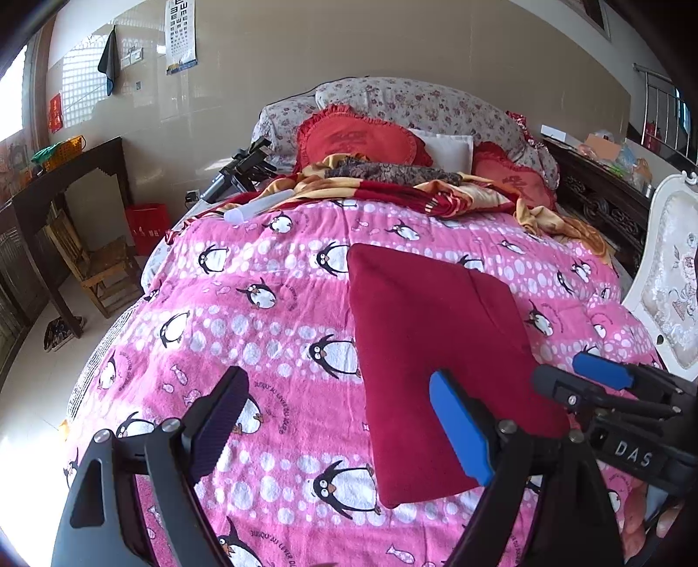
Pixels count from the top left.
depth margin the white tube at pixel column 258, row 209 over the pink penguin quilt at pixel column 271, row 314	0.135 m
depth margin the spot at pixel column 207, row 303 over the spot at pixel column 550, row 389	0.180 m
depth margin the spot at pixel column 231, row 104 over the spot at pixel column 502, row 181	0.207 m
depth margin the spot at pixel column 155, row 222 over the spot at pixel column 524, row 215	0.741 m
